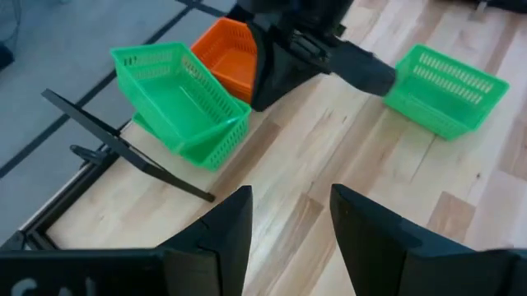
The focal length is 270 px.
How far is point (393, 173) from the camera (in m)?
0.415
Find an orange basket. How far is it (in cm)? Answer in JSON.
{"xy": [224, 48], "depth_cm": 49.2}
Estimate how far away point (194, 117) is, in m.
0.429
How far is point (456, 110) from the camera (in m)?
0.449
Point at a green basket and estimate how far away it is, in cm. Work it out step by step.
Pixel: (445, 94)
Opposite edges: (429, 128), (459, 62)
Apparent size = sqrt((459 - 429)^2 + (128 - 62)^2) = 72 px
Actual size: about 12.0 cm
Distance = focal length * actual size / apparent size = 270 * 12.0 / 72 = 45.0 cm
